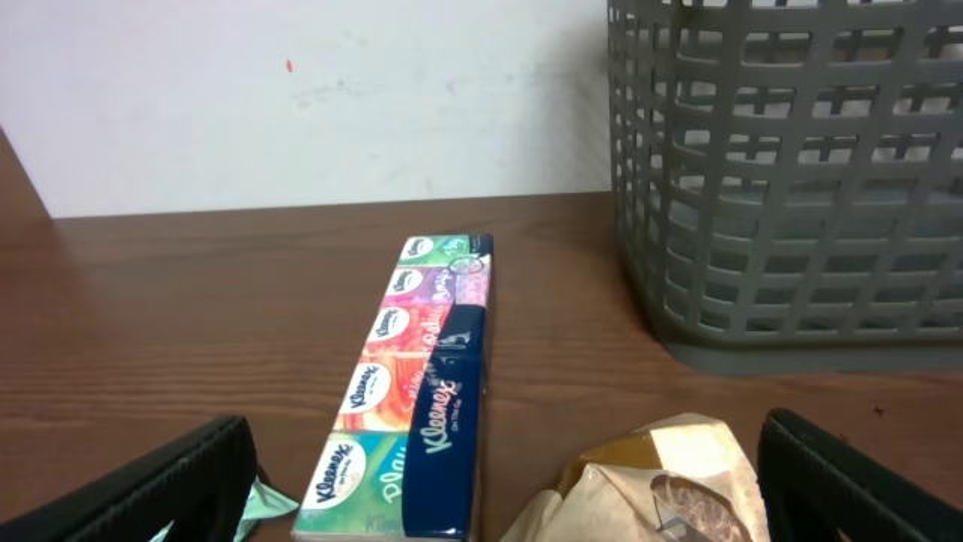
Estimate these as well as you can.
Question: If air were blown at the beige snack bag at (653, 482) from the photo's middle outward, which way would the beige snack bag at (653, 482) be pushed, left or right?
Answer: right

Question: Viewed in portrait after a clockwise quarter-turn, does the beige snack bag at (653, 482) lie toward the bottom or top?
Answer: bottom

